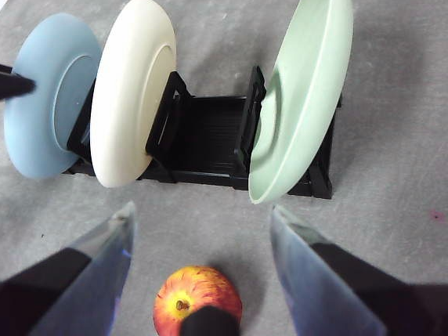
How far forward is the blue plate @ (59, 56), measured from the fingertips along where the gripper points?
26.2 cm
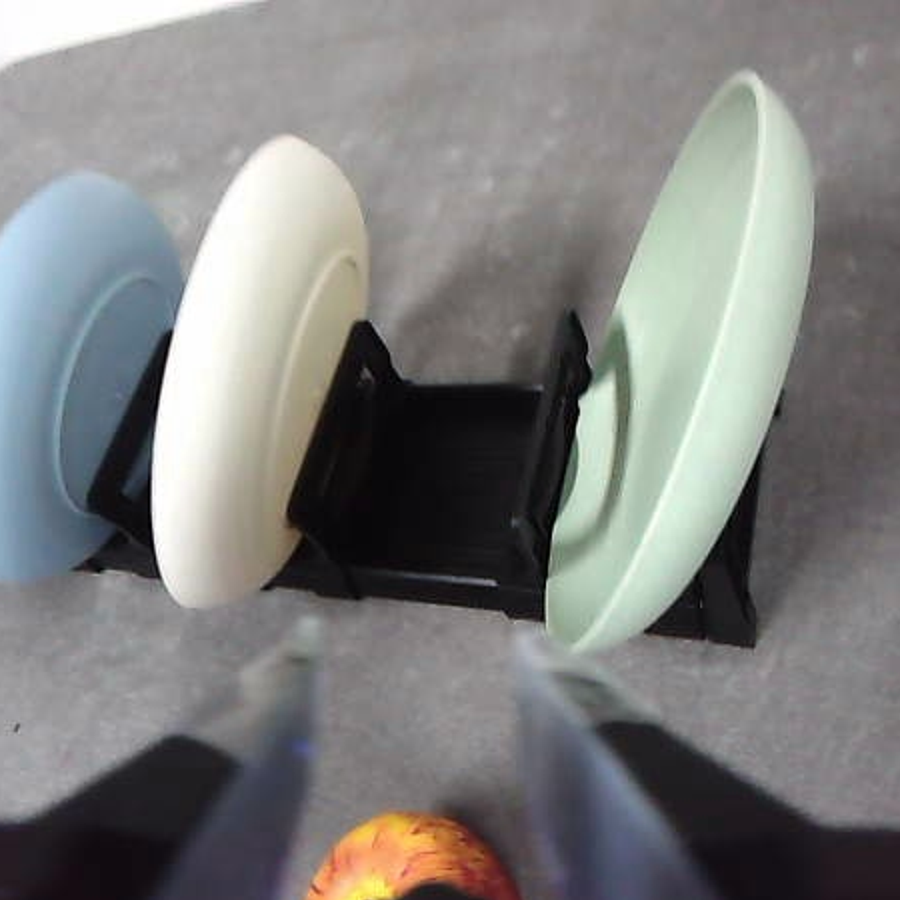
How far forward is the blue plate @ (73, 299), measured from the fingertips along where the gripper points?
26.3 cm
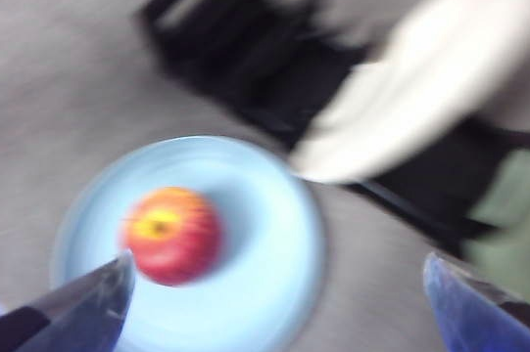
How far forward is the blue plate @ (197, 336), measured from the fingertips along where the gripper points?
15.4 cm
